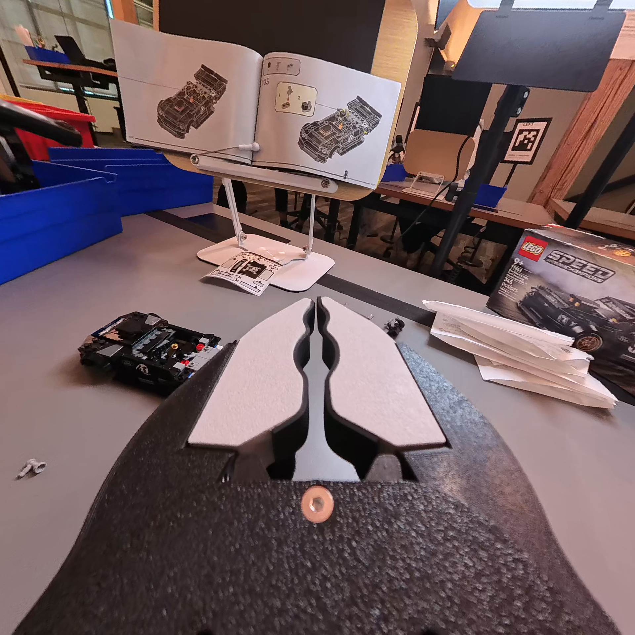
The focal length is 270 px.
Work out which of the point at (554, 453) and the point at (340, 223) is closer to the camera.
The point at (554, 453).
Work out which of the point at (95, 490) and the point at (315, 379) is closer to the camera.
The point at (95, 490).
Work out which of the point at (211, 420) and the point at (238, 297) is closer to the camera.
The point at (211, 420).
Work out how far the point at (408, 241) is from the camera's viewpoint.
2.228 meters.
